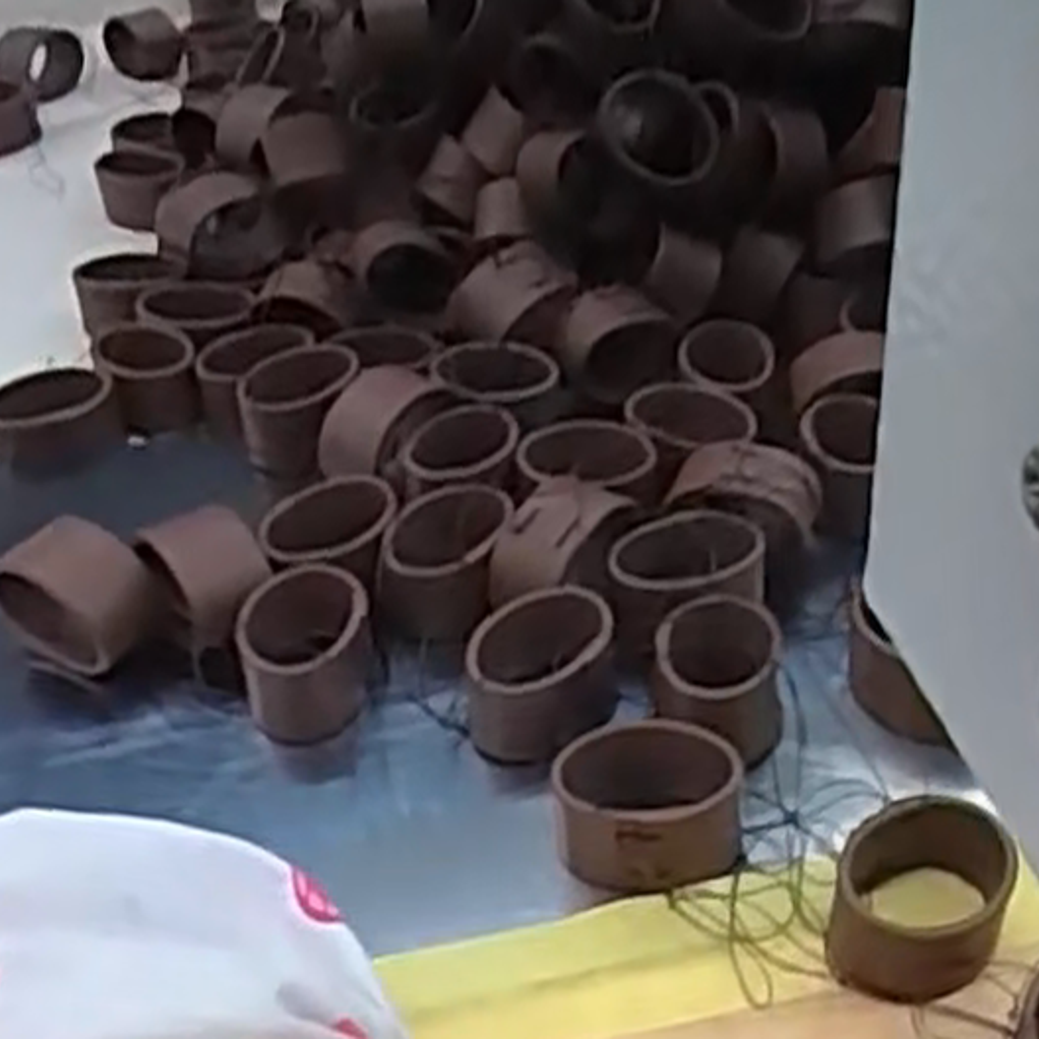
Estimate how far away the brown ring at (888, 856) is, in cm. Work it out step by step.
Opposite edges: (919, 794), (919, 1003)
Actual span ≈ 3.4 cm
Span in pixels = 1003 - 794 = 209 px
Focal length ≈ 1570 px
Distance from the camera = focal length × actual span / span in pixels = 1570 × 3.4 / 209 = 25.5 cm
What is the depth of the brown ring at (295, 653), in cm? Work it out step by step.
Opposite edges: (305, 564), (305, 745)
Actual span ≈ 3.5 cm
Span in pixels = 745 - 564 = 181 px
Distance from the camera = focal length × actual span / span in pixels = 1570 × 3.5 / 181 = 30.4 cm
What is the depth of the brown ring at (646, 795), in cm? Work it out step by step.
Opposite edges: (549, 777), (744, 777)
Actual span ≈ 3.3 cm
Span in pixels = 744 - 549 = 195 px
Distance from the camera = focal length × actual span / span in pixels = 1570 × 3.3 / 195 = 26.6 cm
